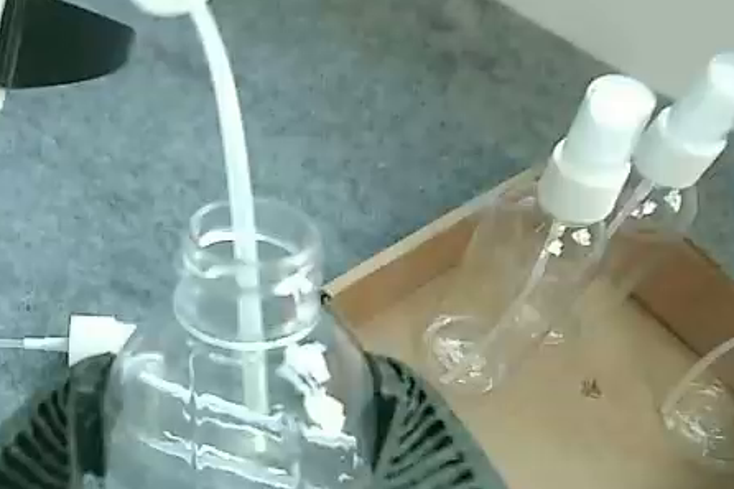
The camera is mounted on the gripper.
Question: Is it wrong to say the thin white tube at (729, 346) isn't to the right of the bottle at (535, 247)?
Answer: yes

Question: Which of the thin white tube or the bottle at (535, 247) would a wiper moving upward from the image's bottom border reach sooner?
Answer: the thin white tube

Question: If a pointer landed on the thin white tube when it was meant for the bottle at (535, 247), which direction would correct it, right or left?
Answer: left

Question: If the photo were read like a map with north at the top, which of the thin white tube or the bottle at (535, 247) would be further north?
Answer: the bottle

